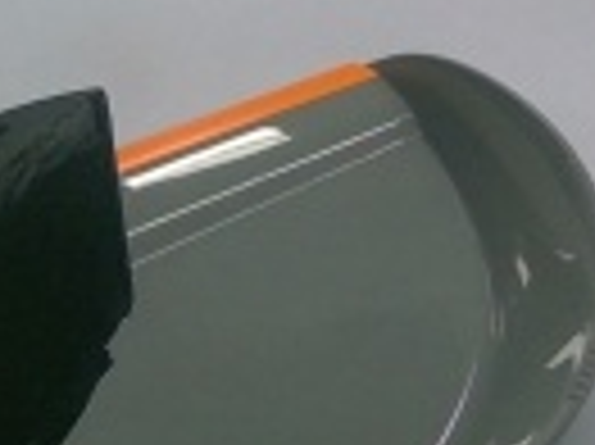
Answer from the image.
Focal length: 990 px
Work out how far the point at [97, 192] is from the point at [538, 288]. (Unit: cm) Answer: 13.7 centimeters
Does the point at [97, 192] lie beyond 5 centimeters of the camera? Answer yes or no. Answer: Yes
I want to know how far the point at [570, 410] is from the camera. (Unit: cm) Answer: 15.8 centimeters
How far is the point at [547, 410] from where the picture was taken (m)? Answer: 0.162 meters
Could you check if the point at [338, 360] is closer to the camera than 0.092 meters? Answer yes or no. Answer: No
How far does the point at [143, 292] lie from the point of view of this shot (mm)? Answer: 227 millimeters
